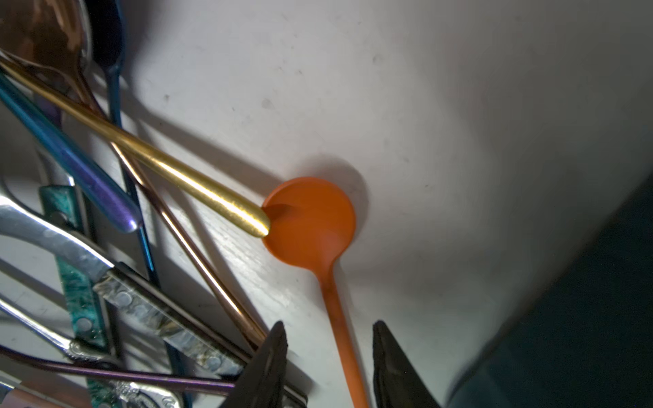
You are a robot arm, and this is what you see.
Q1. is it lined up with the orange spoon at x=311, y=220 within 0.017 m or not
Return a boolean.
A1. false

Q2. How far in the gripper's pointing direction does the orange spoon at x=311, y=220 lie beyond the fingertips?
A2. approx. 24 mm

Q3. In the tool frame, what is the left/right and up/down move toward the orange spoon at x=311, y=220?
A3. left 6 mm and up 36 mm

